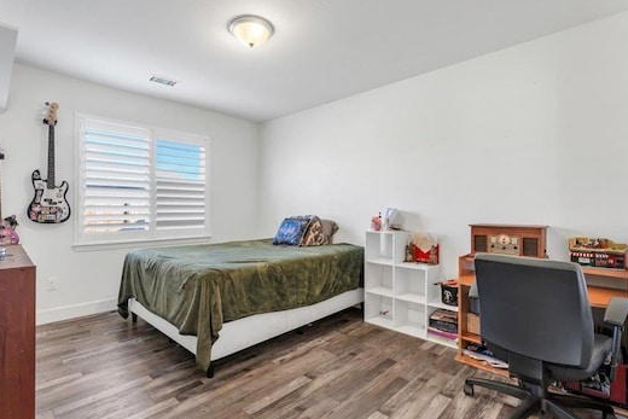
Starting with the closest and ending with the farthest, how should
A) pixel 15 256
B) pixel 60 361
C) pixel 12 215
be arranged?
1. pixel 15 256
2. pixel 60 361
3. pixel 12 215

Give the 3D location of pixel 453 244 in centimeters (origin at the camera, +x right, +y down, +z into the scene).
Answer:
(132, 33, 321)

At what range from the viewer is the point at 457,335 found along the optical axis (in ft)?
9.60

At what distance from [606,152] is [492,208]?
2.74 feet

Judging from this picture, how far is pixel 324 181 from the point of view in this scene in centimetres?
429

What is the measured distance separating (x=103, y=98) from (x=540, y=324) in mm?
4349

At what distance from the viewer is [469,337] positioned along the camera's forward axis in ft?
8.73

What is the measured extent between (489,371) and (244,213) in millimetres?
3619

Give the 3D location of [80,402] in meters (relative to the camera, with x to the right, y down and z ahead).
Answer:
(-1.44, 1.19, 1.93)

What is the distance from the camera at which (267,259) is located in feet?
9.50

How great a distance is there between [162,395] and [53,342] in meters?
1.47

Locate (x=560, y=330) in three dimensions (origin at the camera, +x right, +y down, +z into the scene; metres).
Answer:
(1.21, 0.59, 1.71)

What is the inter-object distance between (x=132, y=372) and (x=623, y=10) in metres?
4.31

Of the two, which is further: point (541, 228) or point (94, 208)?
point (94, 208)

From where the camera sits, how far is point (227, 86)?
3.57 meters

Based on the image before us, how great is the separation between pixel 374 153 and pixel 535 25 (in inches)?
68.4

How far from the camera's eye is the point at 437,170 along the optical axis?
3.30 m

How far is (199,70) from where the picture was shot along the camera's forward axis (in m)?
3.14

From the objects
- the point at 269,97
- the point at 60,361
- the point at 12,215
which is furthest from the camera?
the point at 269,97

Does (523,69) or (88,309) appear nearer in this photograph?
(523,69)

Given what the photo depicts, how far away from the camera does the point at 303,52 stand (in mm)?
2853

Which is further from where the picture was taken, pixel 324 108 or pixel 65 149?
pixel 324 108

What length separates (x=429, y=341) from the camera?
3.05m
